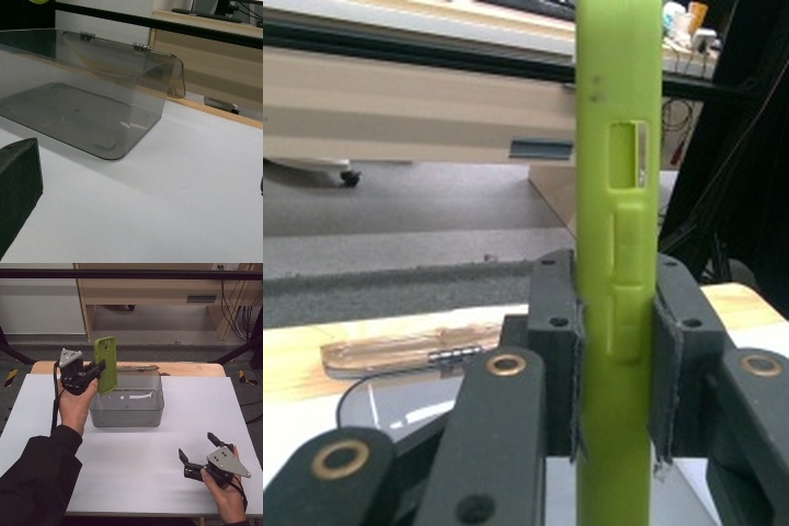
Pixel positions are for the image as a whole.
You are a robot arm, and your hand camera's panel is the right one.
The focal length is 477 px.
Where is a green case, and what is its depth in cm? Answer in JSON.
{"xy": [617, 220], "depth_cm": 8.8}
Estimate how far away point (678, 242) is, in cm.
156.4
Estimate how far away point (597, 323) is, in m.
0.090
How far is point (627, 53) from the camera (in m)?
0.083
